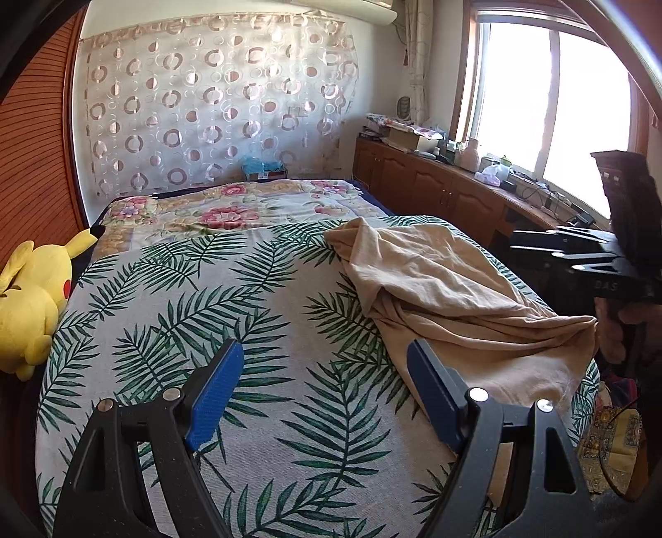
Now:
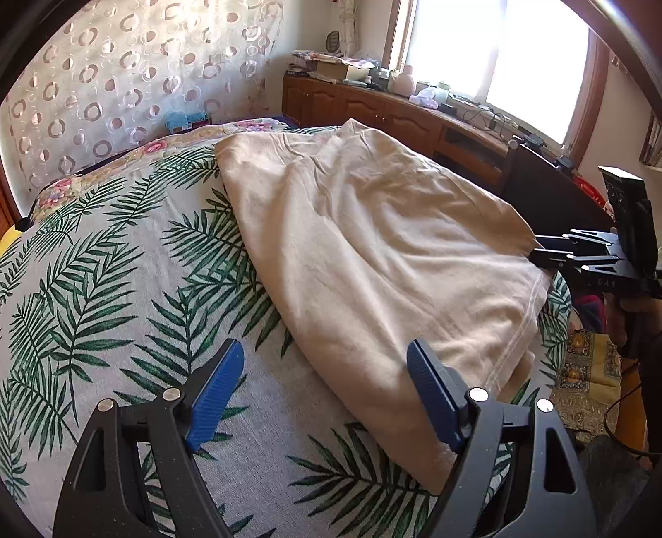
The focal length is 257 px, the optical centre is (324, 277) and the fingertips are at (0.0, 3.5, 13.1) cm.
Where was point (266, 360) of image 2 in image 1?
[401, 421]
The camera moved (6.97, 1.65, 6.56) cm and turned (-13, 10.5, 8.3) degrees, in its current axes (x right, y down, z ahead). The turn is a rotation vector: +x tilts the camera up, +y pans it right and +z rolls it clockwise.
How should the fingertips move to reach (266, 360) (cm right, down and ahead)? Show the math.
Same point in image 1: (401, 421)
Lens distortion: too large to triangulate
Depth by eye ≈ 13.0 cm
Right of the camera ≈ -3.1 cm
Down from the camera ≈ 4.5 cm
From the fingertips = (right, down, depth) - fingertips = (-3.1, 4.5, 13.0) - (0.0, 3.5, 13.1) = (-3.1, 1.0, -0.1) cm
Is that point where the fingertips would close? maybe
